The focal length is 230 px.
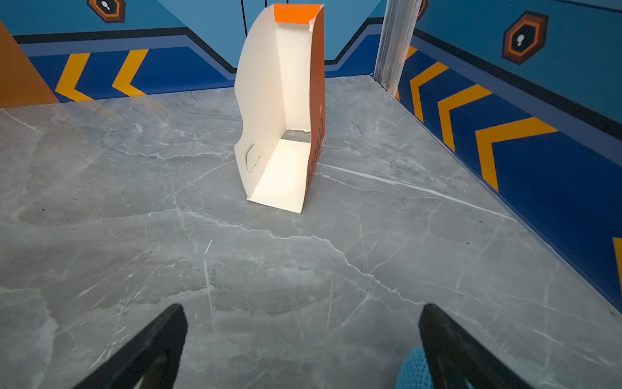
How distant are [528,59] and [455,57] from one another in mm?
100

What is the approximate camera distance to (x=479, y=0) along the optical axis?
0.932 ft

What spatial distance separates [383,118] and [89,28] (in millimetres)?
449

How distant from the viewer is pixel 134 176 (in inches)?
9.61

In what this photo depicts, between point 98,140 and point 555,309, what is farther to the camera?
point 98,140

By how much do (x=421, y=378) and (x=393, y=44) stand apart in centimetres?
47.3

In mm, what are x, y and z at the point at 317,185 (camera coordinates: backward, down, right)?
(-241, -9, 6)

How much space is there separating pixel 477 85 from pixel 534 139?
3.82 inches

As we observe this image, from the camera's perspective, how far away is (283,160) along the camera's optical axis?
0.864 ft

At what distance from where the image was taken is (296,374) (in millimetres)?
142

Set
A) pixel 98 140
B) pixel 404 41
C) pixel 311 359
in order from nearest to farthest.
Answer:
pixel 311 359, pixel 98 140, pixel 404 41

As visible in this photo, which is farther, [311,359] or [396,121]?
[396,121]

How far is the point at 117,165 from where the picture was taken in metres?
0.254

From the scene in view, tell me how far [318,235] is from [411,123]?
224 mm

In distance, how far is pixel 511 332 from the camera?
160 millimetres

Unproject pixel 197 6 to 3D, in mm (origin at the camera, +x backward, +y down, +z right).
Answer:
(-337, -271, -174)

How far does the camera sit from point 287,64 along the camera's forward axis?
0.246 meters

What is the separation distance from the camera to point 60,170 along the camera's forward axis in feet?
0.808

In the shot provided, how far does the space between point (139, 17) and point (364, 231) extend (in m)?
0.430

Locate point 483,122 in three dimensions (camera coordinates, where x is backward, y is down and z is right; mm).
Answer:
(-308, -90, 229)

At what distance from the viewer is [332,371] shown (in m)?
0.143

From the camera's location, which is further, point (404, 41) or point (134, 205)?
point (404, 41)

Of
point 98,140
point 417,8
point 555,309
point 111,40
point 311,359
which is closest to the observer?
point 311,359
